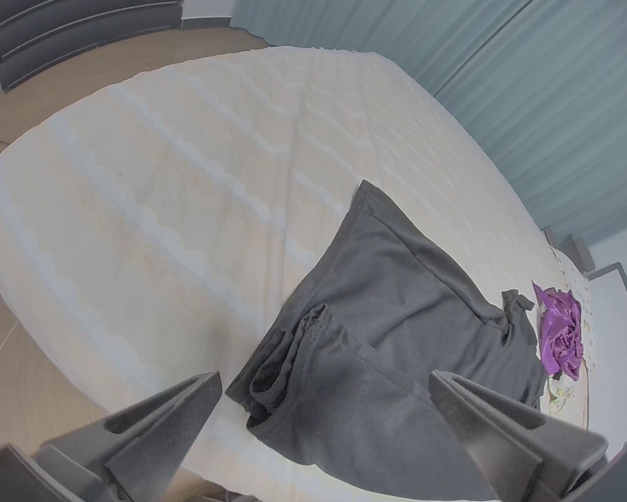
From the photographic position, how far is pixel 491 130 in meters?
1.102

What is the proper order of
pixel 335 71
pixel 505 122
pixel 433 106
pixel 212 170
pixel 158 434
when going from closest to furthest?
1. pixel 158 434
2. pixel 212 170
3. pixel 335 71
4. pixel 433 106
5. pixel 505 122

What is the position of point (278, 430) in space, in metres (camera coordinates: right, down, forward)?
(-0.024, 0.113, 0.119)

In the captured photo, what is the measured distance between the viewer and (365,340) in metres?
0.177

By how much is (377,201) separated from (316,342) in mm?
174

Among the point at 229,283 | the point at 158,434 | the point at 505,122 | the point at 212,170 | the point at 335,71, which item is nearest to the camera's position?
the point at 158,434

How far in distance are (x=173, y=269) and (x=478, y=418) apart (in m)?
0.180

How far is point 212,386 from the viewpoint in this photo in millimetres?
84

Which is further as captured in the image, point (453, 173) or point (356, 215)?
point (453, 173)

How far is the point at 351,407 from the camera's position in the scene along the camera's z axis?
0.478ft

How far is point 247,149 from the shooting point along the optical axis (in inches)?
8.79

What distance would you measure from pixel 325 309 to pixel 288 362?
0.167 feet

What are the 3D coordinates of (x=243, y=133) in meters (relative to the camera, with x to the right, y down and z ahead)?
(-0.077, -0.129, 0.231)

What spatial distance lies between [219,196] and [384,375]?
20.6 centimetres

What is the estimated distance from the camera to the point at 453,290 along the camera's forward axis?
0.878 feet

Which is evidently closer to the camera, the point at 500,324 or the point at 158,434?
the point at 158,434

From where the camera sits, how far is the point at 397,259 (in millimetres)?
234

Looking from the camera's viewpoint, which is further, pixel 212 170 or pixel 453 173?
pixel 453 173

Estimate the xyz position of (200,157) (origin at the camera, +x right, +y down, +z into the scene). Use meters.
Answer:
(-0.105, -0.088, 0.193)

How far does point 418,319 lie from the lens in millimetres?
214

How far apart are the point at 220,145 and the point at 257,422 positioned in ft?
0.785

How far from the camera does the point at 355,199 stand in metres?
0.247
